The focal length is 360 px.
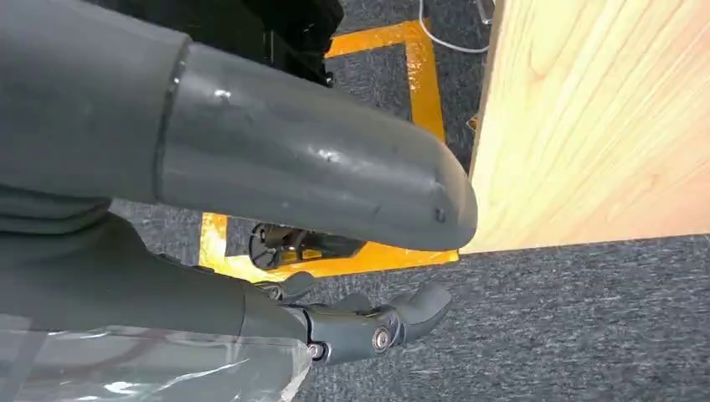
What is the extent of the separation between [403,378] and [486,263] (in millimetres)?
250

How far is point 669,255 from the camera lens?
60.1cm

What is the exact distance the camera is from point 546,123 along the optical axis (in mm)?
267

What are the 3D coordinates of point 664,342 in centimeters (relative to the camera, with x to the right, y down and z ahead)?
(48.3, 21.6, 56.1)

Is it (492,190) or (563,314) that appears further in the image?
(563,314)

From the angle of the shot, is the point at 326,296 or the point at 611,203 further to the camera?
the point at 326,296

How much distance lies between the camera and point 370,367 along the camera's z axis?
2.094 feet

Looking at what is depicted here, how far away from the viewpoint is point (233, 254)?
2.543ft

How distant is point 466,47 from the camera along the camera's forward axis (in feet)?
2.722

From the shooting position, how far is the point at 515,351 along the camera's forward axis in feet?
1.958

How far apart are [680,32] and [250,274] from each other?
722 mm

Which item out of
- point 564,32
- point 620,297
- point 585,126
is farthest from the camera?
point 620,297

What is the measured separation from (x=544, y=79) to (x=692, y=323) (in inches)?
23.48

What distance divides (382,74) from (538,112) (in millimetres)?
643

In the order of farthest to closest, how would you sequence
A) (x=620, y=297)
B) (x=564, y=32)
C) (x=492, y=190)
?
1. (x=620, y=297)
2. (x=492, y=190)
3. (x=564, y=32)

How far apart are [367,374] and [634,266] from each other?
491 mm

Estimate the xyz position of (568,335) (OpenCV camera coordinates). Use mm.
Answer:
(350, 216, 589)

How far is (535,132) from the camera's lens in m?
0.280

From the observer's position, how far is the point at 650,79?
22.6 centimetres

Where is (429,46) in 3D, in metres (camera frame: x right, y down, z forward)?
(0.176, -0.371, 0.852)

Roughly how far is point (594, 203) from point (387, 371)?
422 mm

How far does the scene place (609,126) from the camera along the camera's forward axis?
0.902ft

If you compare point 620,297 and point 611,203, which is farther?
point 620,297
